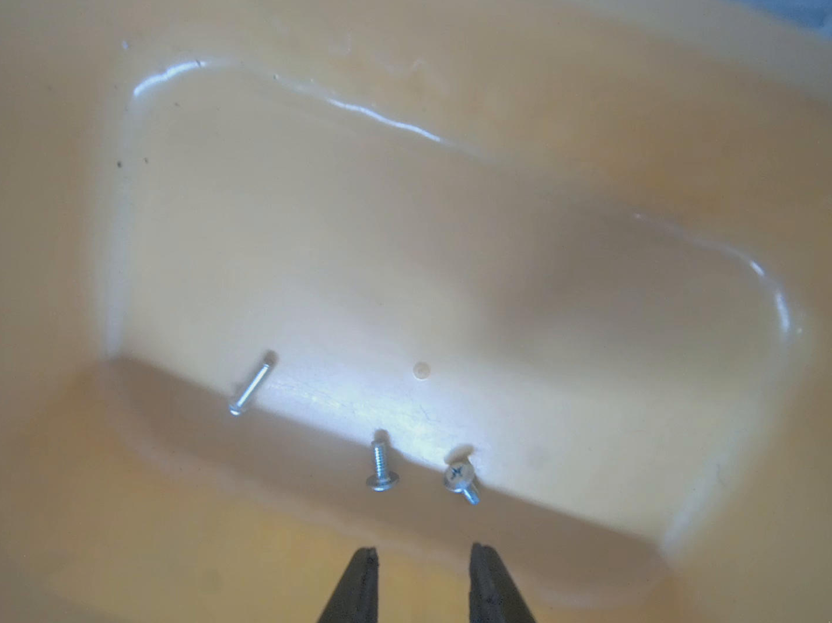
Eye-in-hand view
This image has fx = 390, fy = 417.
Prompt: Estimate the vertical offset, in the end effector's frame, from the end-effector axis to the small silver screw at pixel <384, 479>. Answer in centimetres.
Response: 2.4 cm down

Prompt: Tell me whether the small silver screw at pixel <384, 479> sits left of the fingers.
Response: Yes

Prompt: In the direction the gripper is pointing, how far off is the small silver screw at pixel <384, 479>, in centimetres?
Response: 5.0 cm

